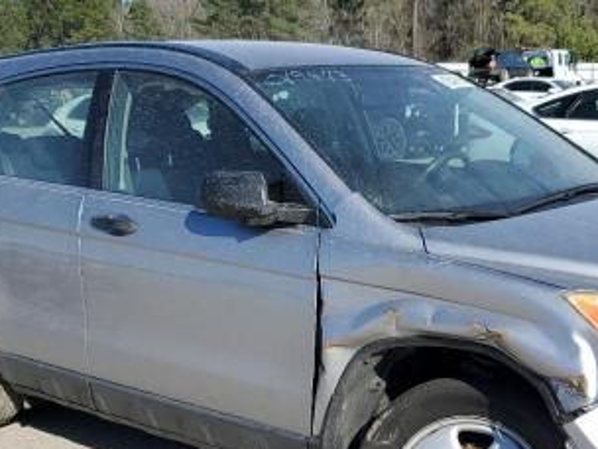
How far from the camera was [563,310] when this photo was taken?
2.85 meters

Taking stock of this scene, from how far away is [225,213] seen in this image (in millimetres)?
3443

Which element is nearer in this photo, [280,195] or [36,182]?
[280,195]

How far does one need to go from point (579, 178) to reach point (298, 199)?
50.2 inches

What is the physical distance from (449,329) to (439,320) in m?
0.04

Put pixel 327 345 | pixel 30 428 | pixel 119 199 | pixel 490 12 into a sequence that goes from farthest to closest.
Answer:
1. pixel 490 12
2. pixel 30 428
3. pixel 119 199
4. pixel 327 345

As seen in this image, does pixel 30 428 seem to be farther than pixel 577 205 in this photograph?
Yes

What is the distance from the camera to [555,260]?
3016 millimetres

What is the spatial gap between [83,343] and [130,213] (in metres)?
0.60

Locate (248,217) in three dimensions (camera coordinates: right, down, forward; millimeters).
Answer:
(-161, -21, 3415)

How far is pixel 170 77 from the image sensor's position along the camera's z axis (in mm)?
4096

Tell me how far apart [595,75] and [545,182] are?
4893 cm

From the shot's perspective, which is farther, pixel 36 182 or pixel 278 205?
pixel 36 182

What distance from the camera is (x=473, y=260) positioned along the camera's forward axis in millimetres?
3087

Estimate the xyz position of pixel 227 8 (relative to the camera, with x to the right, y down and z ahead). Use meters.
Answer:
(-5.12, -15.51, 77.52)

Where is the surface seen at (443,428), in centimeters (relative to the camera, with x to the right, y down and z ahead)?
(44, 61, 310)

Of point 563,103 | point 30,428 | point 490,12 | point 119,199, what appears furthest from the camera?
point 490,12

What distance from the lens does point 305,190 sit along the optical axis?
3503mm

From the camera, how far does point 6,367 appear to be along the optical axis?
4.69 m

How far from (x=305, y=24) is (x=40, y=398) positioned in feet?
243

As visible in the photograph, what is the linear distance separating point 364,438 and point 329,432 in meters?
0.12

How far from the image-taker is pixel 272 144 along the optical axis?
143 inches

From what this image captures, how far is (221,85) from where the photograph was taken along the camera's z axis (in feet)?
12.8
